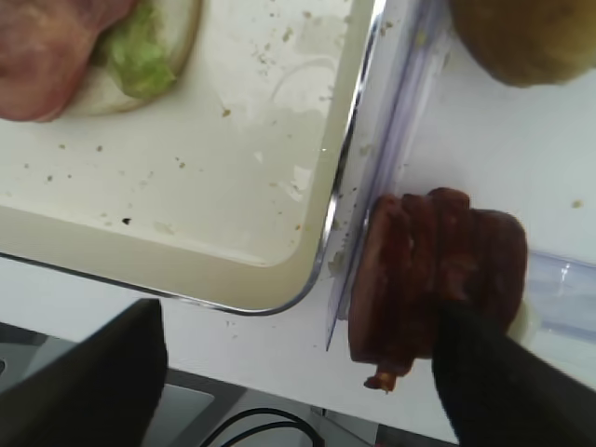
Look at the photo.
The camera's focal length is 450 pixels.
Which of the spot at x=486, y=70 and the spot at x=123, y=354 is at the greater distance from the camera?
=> spot at x=486, y=70
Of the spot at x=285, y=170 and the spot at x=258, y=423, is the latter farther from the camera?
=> yes
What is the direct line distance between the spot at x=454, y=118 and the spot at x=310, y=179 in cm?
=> 6.1
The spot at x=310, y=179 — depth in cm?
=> 19.0
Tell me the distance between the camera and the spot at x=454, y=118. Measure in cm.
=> 17.7
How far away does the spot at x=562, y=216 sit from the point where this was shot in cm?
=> 18.4
